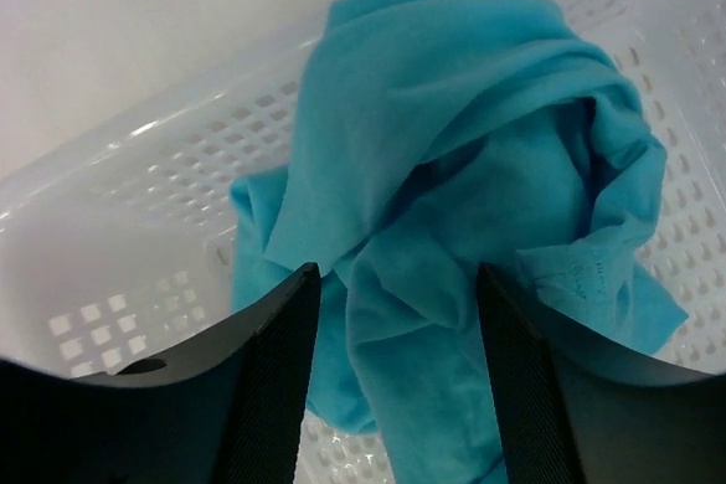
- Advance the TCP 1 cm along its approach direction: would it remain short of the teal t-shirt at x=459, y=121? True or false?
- True.
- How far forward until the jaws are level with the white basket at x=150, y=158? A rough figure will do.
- 5 cm.
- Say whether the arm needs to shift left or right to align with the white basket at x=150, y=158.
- Left.
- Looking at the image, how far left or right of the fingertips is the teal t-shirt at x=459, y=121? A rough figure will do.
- Right by 2 cm.
